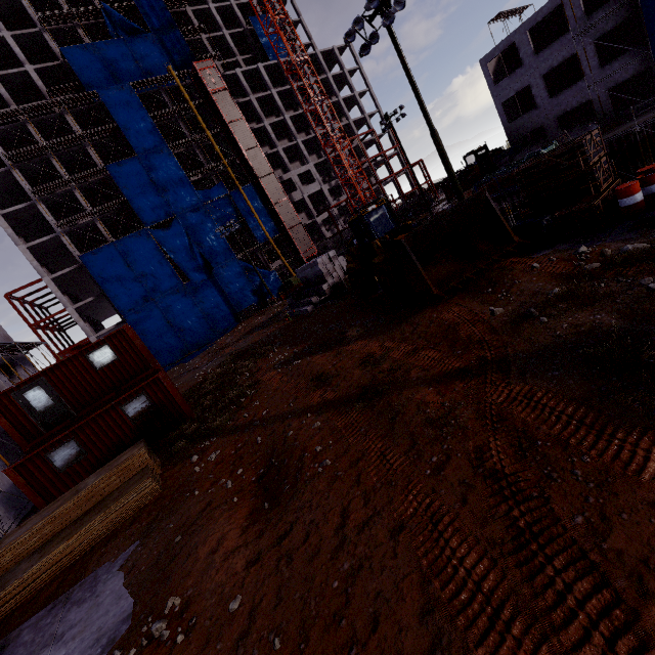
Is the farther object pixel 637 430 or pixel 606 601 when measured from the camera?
pixel 637 430

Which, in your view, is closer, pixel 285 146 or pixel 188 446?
pixel 188 446

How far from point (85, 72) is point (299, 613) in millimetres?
60091

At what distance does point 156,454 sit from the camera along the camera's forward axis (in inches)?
496

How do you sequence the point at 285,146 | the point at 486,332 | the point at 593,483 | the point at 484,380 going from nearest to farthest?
the point at 593,483
the point at 484,380
the point at 486,332
the point at 285,146

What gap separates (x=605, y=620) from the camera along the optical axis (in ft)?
9.25

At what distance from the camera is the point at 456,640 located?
3.25 metres

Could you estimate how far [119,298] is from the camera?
3894 cm

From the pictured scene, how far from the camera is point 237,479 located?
8352 millimetres

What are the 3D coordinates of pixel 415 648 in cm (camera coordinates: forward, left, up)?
(339, -90, -332)

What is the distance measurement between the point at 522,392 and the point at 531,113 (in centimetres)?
3911

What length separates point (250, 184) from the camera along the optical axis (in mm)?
47156

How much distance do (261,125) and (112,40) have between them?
67.9ft

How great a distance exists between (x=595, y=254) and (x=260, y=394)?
38.8 feet

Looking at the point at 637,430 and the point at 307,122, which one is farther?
the point at 307,122

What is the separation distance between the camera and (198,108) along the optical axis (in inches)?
1796

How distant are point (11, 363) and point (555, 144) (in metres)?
43.8

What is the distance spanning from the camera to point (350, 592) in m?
4.23

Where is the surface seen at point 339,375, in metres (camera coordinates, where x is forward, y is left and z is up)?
(10.61, -0.38, -1.54)

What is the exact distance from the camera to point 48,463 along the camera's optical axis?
12.4 m

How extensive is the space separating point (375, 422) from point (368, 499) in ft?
6.77

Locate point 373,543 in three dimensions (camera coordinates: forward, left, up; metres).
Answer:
(4.66, -0.65, -3.08)

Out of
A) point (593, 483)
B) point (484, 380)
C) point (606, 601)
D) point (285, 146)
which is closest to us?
point (606, 601)
